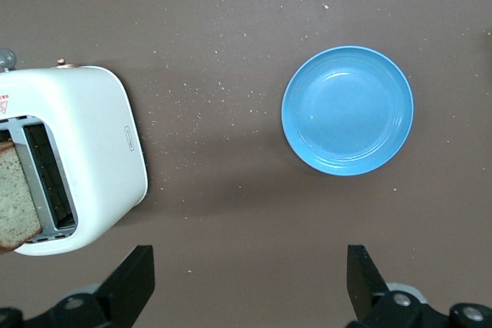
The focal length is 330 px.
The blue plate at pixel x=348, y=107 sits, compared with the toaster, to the right in the photo.
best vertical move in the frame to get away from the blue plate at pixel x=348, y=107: down
